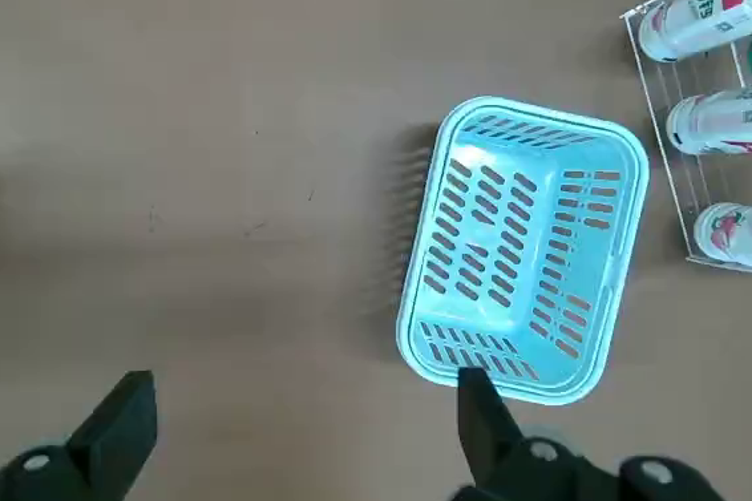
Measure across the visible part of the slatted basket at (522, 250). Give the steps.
Actual size ≈ 19.8 cm
Opposite edges: (416, 229), (625, 275)
Size in pixels = sqrt((625 - 416)^2 + (275 - 229)^2) = 214 px
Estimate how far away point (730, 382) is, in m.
0.635
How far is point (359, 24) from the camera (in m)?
0.610
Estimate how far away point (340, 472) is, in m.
0.637
